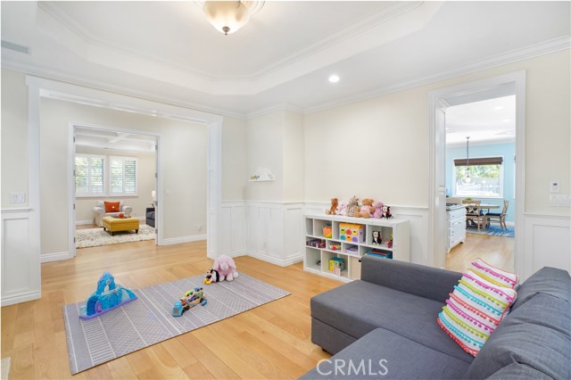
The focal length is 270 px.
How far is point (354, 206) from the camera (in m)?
3.75
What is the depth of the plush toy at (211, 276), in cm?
352.7
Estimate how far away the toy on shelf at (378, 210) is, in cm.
354.3
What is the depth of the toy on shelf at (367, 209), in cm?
358.4
